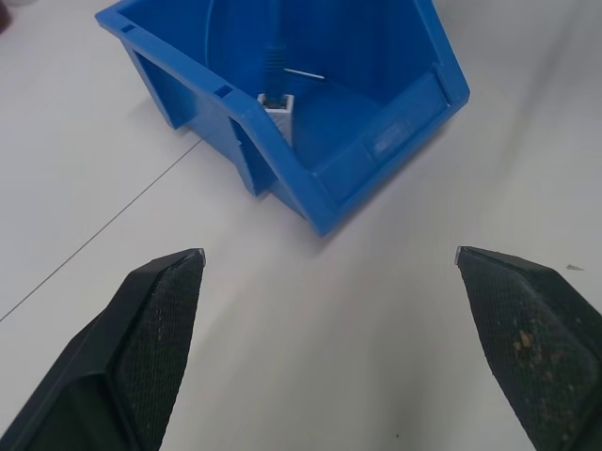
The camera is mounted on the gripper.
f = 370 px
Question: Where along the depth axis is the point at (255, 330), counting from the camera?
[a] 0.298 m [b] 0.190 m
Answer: b

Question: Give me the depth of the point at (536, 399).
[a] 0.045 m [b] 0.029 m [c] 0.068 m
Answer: c

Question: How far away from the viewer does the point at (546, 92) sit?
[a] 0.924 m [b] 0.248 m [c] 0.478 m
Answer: b

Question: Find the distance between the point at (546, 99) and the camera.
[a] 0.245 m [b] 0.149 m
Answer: a

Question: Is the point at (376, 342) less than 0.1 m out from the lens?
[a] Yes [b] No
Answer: b

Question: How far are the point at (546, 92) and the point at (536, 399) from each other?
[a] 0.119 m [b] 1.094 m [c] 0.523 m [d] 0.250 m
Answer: d

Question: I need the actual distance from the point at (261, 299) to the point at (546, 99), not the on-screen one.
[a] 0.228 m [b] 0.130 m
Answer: a

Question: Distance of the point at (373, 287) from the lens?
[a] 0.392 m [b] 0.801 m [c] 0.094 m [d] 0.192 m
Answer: d

